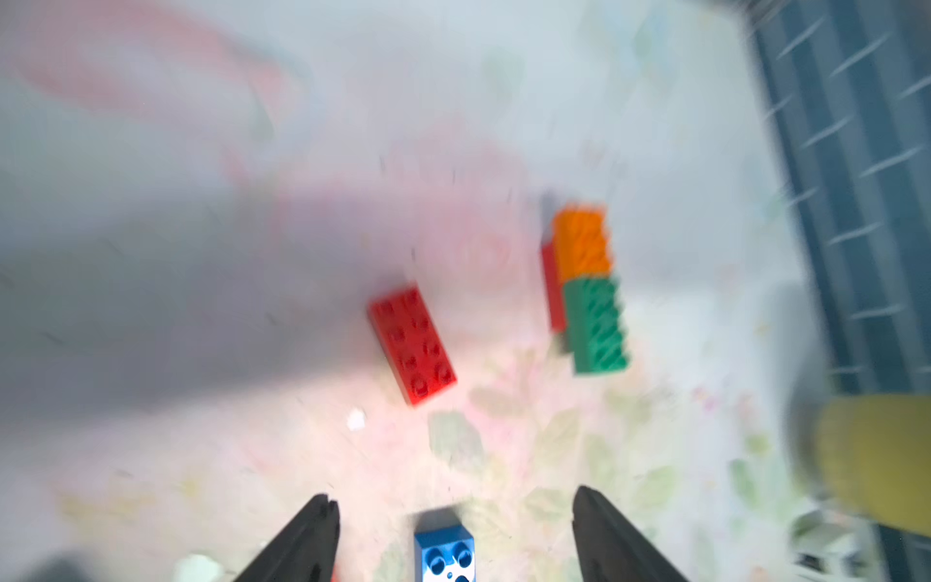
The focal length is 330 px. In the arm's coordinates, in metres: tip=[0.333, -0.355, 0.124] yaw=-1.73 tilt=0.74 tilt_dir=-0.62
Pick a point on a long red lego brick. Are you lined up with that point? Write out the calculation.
Long red lego brick: at (399, 316)
Going straight down, the gripper lands at: (388, 435)
Gap right in the image: about 0.000 m
Gap up in the image: about 0.063 m
Image right, in the arm's axes = (cos(yaw), sin(yaw)) = (cos(-1.73), sin(-1.73)) = (-0.159, -0.987)
Image up, in the arm's axes = (-sin(yaw), cos(yaw)) = (0.987, -0.159)
Move = gap right * image right + gap up * image up = 0.000 * (-0.159, -0.987) + 0.063 * (0.987, -0.159) = (0.062, -0.010) m
New position = tip + move = (0.333, -0.355) + (0.062, -0.010) = (0.395, -0.365) m
Distance to move = sqrt(0.062^2 + (-0.010)^2) = 0.063 m
Lined up (within 0.02 m)? 0.063 >= 0.02, so no
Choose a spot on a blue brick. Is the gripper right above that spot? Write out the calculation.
Blue brick: at (444, 548)
Going straight down, the gripper lands at: (388, 435)
Gap right in the image: about 0.030 m
Gap up in the image: about -0.056 m
Image right, in the arm's axes = (cos(yaw), sin(yaw)) = (cos(-1.73), sin(-1.73)) = (-0.159, -0.987)
Image up, in the arm's axes = (-sin(yaw), cos(yaw)) = (0.987, -0.159)
Move = gap right * image right + gap up * image up = 0.030 * (-0.159, -0.987) + (-0.056) * (0.987, -0.159) = (-0.060, -0.021) m
New position = tip + move = (0.333, -0.355) + (-0.060, -0.021) = (0.273, -0.376) m
Distance to move = sqrt((-0.060)^2 + (-0.021)^2) = 0.064 m
Lined up (within 0.02 m)? 0.064 >= 0.02, so no
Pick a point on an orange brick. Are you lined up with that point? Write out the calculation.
Orange brick: at (580, 241)
Going straight down, the gripper lands at: (388, 435)
Gap right in the image: about 0.110 m
Gap up in the image: about 0.111 m
Image right, in the arm's axes = (cos(yaw), sin(yaw)) = (cos(-1.73), sin(-1.73)) = (-0.159, -0.987)
Image up, in the arm's axes = (-sin(yaw), cos(yaw)) = (0.987, -0.159)
Move = gap right * image right + gap up * image up = 0.110 * (-0.159, -0.987) + 0.111 * (0.987, -0.159) = (0.092, -0.126) m
New position = tip + move = (0.333, -0.355) + (0.092, -0.126) = (0.425, -0.481) m
Distance to move = sqrt(0.092^2 + (-0.126)^2) = 0.156 m
Lined up (within 0.02 m)? 0.156 >= 0.02, so no
